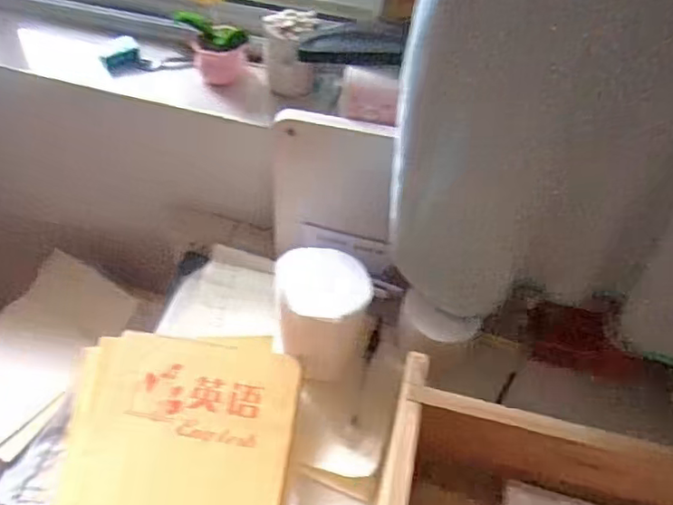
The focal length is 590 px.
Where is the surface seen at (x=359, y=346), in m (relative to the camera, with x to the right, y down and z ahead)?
(0.021, 0.096, 0.605)

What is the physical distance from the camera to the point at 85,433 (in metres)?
0.532

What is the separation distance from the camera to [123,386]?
0.551 meters

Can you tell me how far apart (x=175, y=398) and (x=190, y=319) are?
11.8cm

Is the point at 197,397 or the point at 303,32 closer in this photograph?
the point at 197,397

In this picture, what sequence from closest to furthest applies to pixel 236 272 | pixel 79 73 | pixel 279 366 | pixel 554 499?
pixel 554 499, pixel 279 366, pixel 236 272, pixel 79 73

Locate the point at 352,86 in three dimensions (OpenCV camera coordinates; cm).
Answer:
(1.4, -15.5, 55.4)

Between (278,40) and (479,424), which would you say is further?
(278,40)

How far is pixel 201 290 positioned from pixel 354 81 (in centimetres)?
28.8

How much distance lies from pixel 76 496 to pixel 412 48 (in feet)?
1.545

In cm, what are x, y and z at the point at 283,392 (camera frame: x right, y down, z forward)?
(-5.2, 13.3, 55.9)

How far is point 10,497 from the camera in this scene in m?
0.642

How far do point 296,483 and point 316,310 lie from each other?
158 mm

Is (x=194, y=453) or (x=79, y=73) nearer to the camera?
(x=194, y=453)

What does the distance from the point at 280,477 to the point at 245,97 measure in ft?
1.390

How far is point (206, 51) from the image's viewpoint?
2.103 feet

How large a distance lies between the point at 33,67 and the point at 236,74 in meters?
0.422

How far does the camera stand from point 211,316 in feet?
2.149

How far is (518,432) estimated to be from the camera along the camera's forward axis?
53.1cm

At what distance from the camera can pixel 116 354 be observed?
0.563m

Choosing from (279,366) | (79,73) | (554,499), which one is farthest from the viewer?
(79,73)

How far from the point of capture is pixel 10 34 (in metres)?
0.812

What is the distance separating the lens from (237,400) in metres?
0.556
